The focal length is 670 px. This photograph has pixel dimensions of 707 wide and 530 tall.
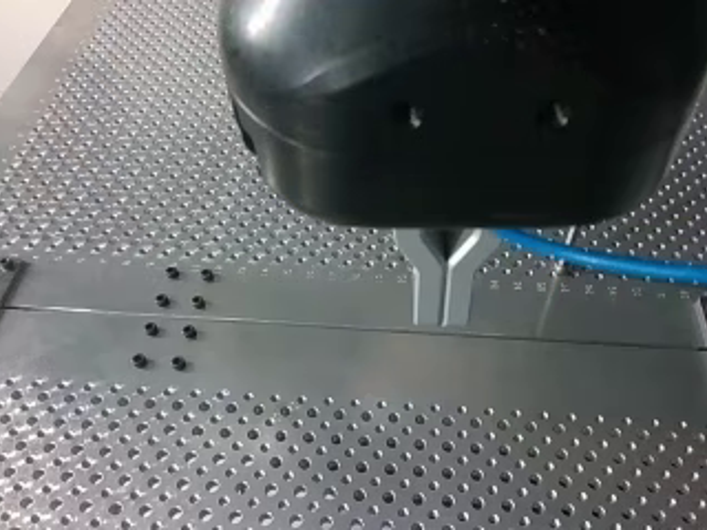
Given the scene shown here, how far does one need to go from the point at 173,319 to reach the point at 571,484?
13.04 inches

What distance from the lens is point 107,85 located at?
77.7 centimetres

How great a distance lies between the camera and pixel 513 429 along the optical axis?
18.87 inches

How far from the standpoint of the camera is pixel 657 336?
20.81 inches

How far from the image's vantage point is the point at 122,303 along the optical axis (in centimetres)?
56.8

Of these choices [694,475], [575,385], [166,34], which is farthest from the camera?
[166,34]

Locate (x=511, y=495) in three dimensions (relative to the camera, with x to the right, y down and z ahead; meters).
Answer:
(0.107, 0.157, 0.447)

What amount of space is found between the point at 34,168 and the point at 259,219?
0.237m

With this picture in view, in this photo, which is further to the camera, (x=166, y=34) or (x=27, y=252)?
(x=166, y=34)

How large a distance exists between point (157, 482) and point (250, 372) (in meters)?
0.102

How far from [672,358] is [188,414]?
0.373 m

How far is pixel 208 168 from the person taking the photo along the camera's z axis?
2.225 ft

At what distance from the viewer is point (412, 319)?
0.549 m

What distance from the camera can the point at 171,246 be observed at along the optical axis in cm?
61.0

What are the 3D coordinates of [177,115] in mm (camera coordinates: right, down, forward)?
(-187, -159, 738)

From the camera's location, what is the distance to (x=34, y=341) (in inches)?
21.45

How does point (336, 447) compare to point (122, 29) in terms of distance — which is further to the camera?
point (122, 29)
